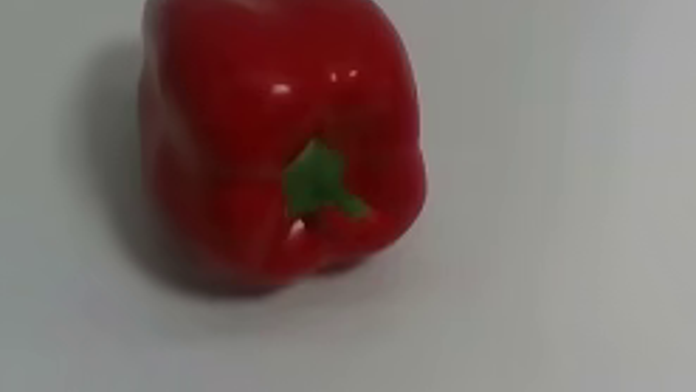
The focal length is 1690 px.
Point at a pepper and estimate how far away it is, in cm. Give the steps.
Pixel: (280, 114)
Edges: (140, 138), (415, 108)
Apparent span = sqrt((415 - 140)**2 + (138 - 108)**2) = 277 px
Real span ~ 7.3 cm
Distance from the camera = focal length * real span / apparent span = 1690 * 7.3 / 277 = 44.5 cm
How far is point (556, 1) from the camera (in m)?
0.53
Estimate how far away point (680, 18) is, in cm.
52.4
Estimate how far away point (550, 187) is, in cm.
48.0
